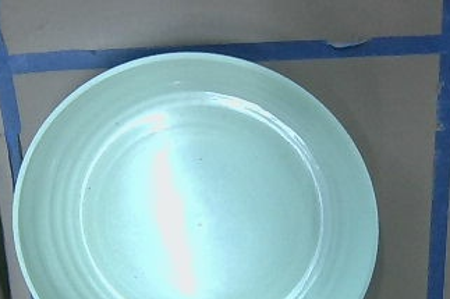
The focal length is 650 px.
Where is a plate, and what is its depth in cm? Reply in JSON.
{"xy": [195, 205], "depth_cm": 36.4}
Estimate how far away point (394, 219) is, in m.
0.371
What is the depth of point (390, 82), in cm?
34.5
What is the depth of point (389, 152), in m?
0.358
